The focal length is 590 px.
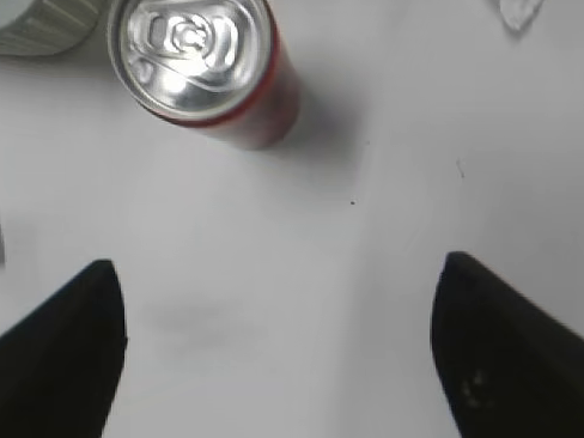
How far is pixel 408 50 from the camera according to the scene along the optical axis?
1.052 feet

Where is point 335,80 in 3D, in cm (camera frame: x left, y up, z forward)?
(-2.4, 7.7, 32.5)

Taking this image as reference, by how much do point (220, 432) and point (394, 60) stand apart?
23.0 cm

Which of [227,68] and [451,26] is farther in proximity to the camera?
[451,26]

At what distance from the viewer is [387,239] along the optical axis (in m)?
0.328

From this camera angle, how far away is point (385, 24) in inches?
12.63

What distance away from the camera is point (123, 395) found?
13.51 inches

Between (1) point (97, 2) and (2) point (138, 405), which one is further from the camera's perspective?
(2) point (138, 405)

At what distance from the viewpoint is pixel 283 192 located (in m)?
0.330

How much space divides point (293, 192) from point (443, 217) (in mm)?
84

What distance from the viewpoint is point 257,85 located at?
19.1 centimetres

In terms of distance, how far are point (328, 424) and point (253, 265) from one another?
97 millimetres

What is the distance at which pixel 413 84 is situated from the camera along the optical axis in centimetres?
32.2

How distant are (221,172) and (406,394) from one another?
16.0 centimetres

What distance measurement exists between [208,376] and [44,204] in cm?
13.7

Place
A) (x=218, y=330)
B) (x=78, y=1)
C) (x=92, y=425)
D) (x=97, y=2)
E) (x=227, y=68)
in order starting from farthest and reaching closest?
(x=218, y=330)
(x=97, y=2)
(x=78, y=1)
(x=227, y=68)
(x=92, y=425)

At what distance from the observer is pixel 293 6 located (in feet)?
1.061

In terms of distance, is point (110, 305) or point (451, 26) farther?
point (451, 26)

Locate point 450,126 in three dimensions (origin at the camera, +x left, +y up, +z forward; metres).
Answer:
(-0.087, 0.051, 0.322)

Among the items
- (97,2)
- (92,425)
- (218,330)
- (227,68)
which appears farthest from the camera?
(218,330)

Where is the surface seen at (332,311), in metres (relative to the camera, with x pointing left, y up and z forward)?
(-0.022, -0.052, 0.332)

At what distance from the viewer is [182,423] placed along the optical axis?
34.1 cm

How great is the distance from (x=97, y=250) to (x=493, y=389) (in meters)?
0.284
